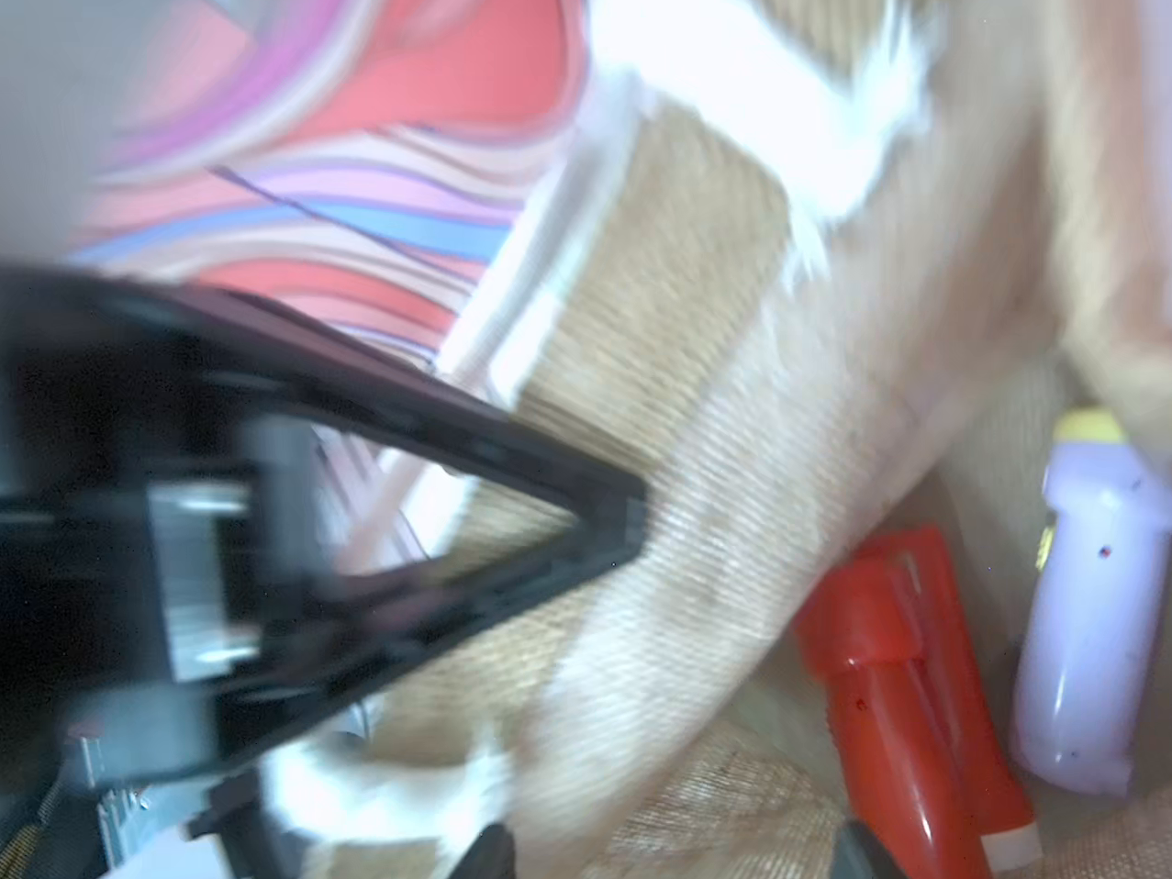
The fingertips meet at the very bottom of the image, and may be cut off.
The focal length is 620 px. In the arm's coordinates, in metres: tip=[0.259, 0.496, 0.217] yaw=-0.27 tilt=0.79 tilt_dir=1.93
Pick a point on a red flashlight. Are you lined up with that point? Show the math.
Red flashlight: at (917, 722)
Going straight down, the gripper lands at: (876, 729)
Offset right in the image ≈ 0.012 m
Offset up in the image ≈ 0.002 m
Image right, in the arm's axes = (cos(yaw), sin(yaw)) = (cos(-0.27), sin(-0.27)) = (0.964, -0.267)
Image up, in the arm's axes = (-sin(yaw), cos(yaw)) = (0.267, 0.964)
Move = offset right × image right + offset up × image up = 0.012 × (0.964, -0.267) + 0.002 × (0.267, 0.964) = (0.012, -0.001) m
Goal = tip + move = (0.259, 0.496) + (0.012, -0.001) = (0.271, 0.495) m
Length of the move = √(0.012² + (-0.001)²) = 0.012 m
Lined up (within 0.02 m)? 0.012 < 0.02, so yes
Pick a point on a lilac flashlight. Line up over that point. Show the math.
Lilac flashlight: at (1087, 626)
Going straight down, the gripper lands at: (876, 729)
Offset right in the image ≈ 0.062 m
Offset up in the image ≈ 0.033 m
Image right, in the arm's axes = (cos(yaw), sin(yaw)) = (cos(-0.27), sin(-0.27)) = (0.964, -0.267)
Image up, in the arm's axes = (-sin(yaw), cos(yaw)) = (0.267, 0.964)
Move = offset right × image right + offset up × image up = 0.062 × (0.964, -0.267) + 0.033 × (0.267, 0.964) = (0.069, 0.015) m
Goal = tip + move = (0.259, 0.496) + (0.069, 0.015) = (0.328, 0.511) m
Length of the move = √(0.069² + 0.015²) = 0.071 m
Lined up before the move (within 0.02 m)? 0.071 ≥ 0.02, so no
